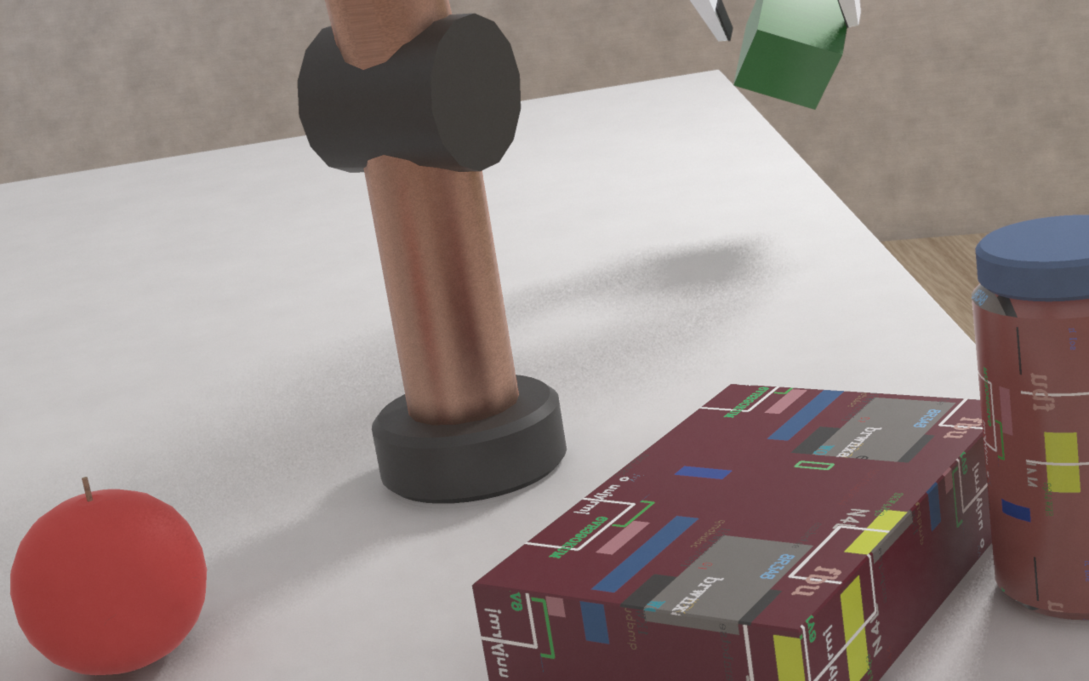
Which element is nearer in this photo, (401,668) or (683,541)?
(683,541)

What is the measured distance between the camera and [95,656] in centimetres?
74.8

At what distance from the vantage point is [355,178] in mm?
1676

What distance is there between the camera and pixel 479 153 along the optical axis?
0.866 metres

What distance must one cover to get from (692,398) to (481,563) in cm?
20.7

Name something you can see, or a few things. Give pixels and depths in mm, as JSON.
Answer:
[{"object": "cube", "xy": [791, 49], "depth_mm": 1195}]

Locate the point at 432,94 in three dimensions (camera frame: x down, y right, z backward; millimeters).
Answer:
(-111, -51, -833)

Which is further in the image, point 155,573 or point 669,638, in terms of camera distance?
point 155,573

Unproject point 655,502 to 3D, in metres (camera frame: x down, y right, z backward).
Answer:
(0.065, 0.044, -0.737)

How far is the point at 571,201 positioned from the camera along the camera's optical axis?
4.806 feet

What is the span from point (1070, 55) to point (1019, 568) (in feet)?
9.245

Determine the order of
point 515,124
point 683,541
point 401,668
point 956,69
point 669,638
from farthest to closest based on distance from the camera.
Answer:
point 956,69
point 515,124
point 401,668
point 683,541
point 669,638

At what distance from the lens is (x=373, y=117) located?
85.3 cm

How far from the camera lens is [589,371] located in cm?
106.1

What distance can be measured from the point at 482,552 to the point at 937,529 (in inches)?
8.69

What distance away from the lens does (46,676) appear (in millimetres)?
786

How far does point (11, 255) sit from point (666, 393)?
31.02 inches

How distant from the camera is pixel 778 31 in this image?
1189 millimetres
